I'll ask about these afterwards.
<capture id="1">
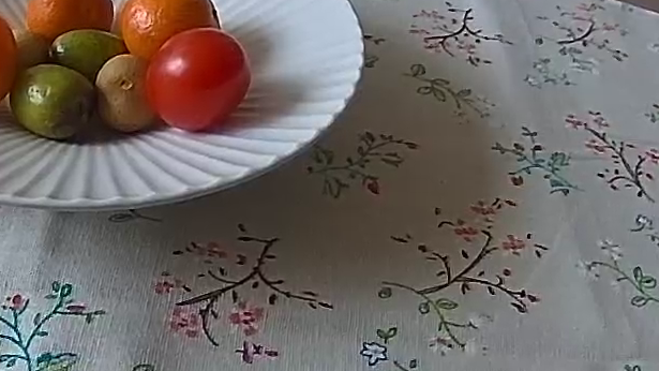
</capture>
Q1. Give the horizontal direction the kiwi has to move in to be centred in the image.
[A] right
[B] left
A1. [A]

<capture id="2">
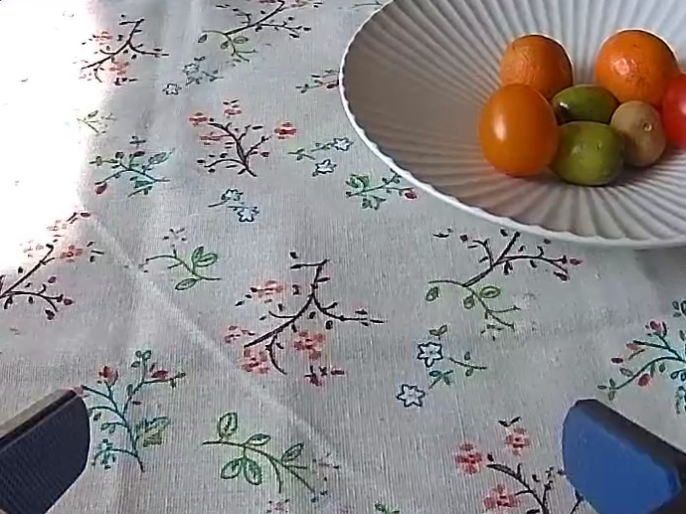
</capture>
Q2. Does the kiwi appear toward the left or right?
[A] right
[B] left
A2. [A]

